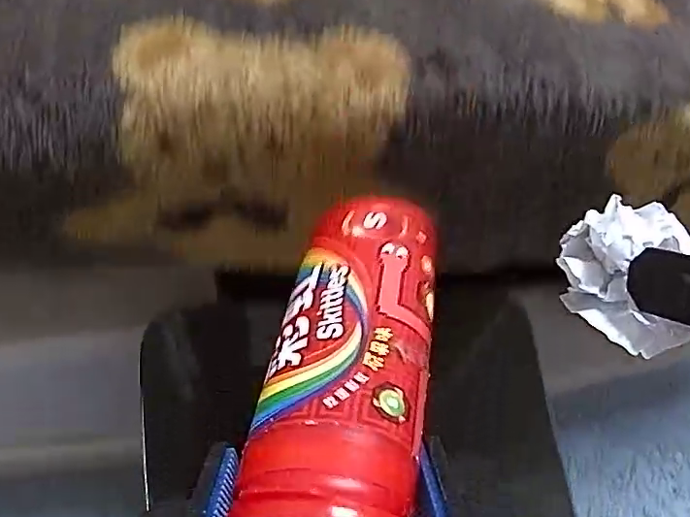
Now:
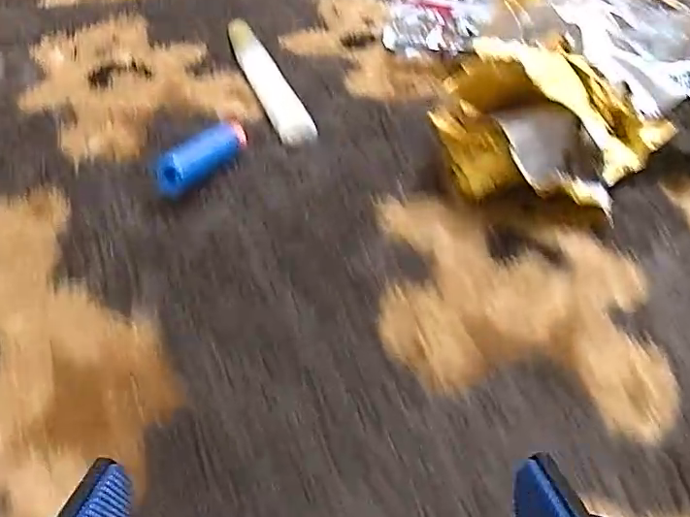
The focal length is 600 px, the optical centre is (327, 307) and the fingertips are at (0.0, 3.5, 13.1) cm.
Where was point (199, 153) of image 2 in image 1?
out of view
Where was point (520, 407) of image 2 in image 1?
out of view
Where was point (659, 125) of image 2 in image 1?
out of view
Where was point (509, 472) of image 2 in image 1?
[103, 18]
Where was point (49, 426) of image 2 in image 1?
out of view
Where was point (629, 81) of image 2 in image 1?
out of view
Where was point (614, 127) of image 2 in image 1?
out of view
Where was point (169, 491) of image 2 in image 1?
out of view
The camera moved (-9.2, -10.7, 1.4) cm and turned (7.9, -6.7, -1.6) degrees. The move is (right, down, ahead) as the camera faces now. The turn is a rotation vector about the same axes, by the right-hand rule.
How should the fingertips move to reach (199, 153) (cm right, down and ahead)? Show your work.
Same point in image 1: out of view, so can't triangulate
Depth by eye: about 19.7 cm
Right of the camera: about -4.4 cm
Down from the camera: about -5.3 cm
From the fingertips = (right, down, depth) - fingertips = (-4.4, -5.3, 19.7) - (0.0, 3.5, 13.1) = (-4.4, -8.8, 6.6) cm
Between the fingers? no
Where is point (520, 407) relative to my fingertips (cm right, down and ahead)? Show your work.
Same point in image 1: out of view, so can't triangulate
Depth by eye: about 16.0 cm
Right of the camera: about 5.4 cm
Down from the camera: about 2.8 cm
From the fingertips = (right, down, depth) - fingertips = (5.4, 2.8, 16.0) - (0.0, 3.5, 13.1) = (5.4, -0.7, 2.9) cm
Between the fingers? no
